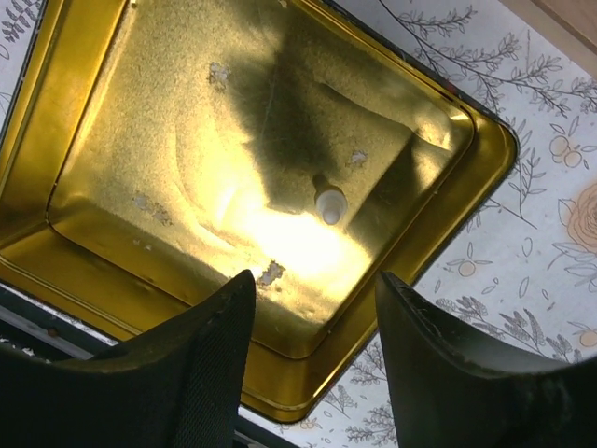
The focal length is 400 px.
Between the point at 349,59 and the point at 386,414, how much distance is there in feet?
0.710

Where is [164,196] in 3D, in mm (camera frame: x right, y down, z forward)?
(-70, -14, 216)

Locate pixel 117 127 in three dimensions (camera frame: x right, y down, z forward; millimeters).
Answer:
(-90, -48, 205)

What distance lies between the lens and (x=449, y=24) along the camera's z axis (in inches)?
7.06

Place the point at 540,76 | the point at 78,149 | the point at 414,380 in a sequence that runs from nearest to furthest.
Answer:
1. the point at 414,380
2. the point at 540,76
3. the point at 78,149

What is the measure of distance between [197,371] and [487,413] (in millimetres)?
50

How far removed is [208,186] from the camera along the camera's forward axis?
212 millimetres

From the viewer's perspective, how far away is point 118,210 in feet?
0.725

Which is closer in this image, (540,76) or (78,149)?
(540,76)

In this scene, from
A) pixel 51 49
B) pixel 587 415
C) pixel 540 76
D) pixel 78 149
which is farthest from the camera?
pixel 78 149

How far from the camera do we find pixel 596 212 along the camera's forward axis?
7.94 inches

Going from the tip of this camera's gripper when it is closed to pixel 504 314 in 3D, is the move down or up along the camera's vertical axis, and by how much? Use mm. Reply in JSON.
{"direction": "down", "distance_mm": 32}

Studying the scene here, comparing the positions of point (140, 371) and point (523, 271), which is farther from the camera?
point (523, 271)

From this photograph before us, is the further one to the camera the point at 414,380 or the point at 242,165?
the point at 242,165

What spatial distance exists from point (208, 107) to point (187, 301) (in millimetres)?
110

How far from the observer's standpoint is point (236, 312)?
0.109 meters

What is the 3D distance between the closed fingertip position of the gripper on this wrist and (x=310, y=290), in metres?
0.081

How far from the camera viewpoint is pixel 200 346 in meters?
0.079

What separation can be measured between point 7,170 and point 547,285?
271mm

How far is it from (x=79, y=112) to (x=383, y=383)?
0.228 metres

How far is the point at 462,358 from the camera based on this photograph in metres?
0.065

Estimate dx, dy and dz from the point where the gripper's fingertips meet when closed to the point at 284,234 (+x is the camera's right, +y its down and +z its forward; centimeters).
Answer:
(-1.4, -1.4, 6.9)

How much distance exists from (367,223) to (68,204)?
160 millimetres

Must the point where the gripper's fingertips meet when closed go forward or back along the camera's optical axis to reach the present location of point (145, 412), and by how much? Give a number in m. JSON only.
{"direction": "back", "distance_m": 0.094}

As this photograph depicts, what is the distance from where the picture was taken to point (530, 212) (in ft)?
0.672

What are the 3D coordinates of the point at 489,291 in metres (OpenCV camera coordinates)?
(0.108, 0.038, 0.222)

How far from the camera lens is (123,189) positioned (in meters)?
0.217
